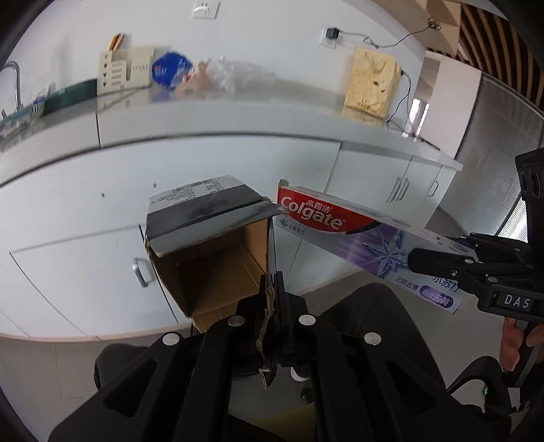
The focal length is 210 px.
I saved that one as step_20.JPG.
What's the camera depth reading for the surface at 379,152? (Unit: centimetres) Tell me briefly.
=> About 49.8 cm.
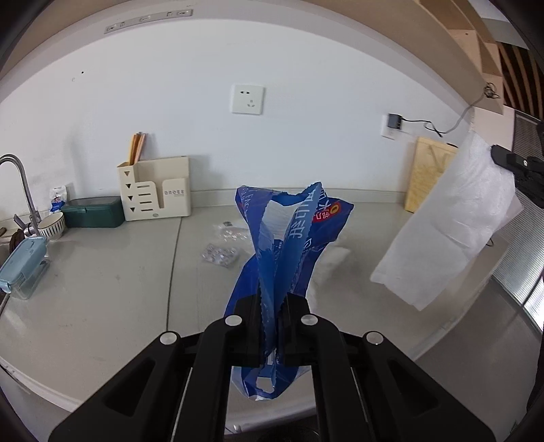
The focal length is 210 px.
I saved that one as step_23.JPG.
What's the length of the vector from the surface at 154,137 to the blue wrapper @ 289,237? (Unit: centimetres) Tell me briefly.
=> The distance is about 61.7 cm.
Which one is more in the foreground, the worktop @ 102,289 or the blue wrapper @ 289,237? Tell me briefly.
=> It looks like the blue wrapper is nearer.
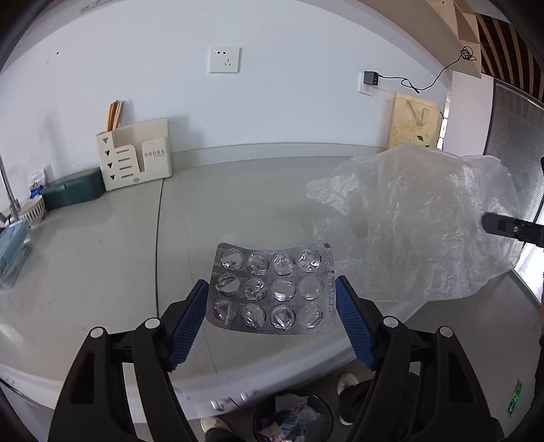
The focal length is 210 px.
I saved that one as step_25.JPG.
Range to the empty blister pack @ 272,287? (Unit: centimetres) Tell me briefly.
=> 12.7 cm or so.
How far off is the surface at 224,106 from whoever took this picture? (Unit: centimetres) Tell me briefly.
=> 56.3 cm, roughly.
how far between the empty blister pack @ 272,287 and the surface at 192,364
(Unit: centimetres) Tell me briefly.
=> approx 13.0 cm
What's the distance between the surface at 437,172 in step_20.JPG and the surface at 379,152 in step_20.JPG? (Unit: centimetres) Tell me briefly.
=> 62.4 cm or so.
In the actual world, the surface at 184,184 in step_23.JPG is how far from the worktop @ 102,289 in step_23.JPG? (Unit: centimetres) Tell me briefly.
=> I'd say 34.8 cm.
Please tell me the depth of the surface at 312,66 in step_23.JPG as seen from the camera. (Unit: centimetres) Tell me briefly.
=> Roughly 53.4 cm.
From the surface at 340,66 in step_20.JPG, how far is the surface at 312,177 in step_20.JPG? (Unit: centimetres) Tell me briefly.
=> Estimated: 87.8 cm.
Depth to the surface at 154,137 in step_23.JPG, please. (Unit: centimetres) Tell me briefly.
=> 52.0 cm or so.
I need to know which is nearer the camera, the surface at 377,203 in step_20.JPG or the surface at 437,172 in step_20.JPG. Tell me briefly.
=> Pretty sure it's the surface at 377,203 in step_20.JPG.
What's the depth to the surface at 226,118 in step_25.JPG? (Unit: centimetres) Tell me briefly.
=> Somewhere near 58.8 cm.
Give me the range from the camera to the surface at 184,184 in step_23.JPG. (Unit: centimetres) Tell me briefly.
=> The camera is 53.6 cm from the surface at 184,184 in step_23.JPG.
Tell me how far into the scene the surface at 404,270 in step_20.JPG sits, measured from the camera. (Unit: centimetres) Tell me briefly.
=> Roughly 13.8 cm.
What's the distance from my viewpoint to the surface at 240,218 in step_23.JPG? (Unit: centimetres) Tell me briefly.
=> It's roughly 61.4 cm from the lens.
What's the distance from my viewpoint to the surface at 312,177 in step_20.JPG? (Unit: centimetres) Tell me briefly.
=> That's 44.1 cm.
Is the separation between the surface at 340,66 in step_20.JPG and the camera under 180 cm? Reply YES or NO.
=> YES
